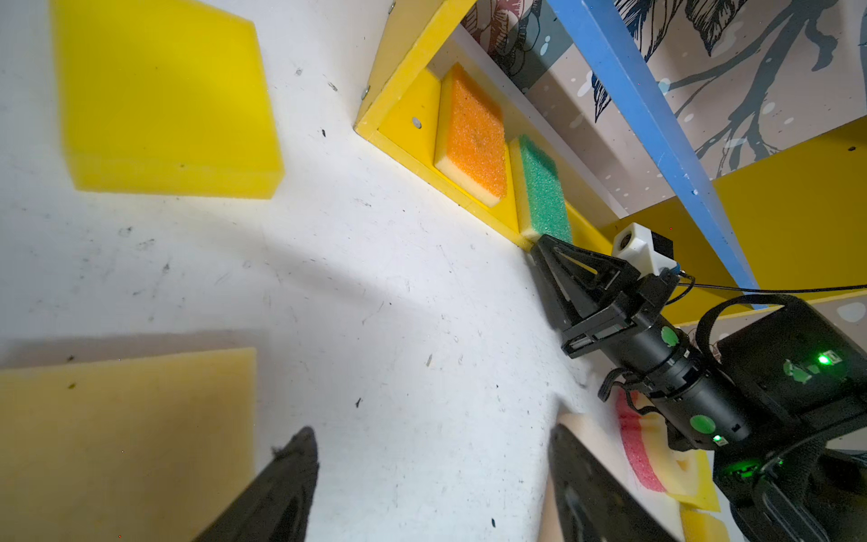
In this photo, which edge of the pale yellow sponge seen at [167, 119] faces toward the green sponge seen at [540, 200]: right or left?
right

In this photo, which edge of the pale yellow sponge seen at [167, 119] faces toward the green sponge seen at [540, 200]: right or left?
right

Suppose you list the objects from nearest to farthest relative to the camera. Is the salmon sponge seen at [471, 132] listed earlier than the pale yellow sponge seen at [167, 119]?
no

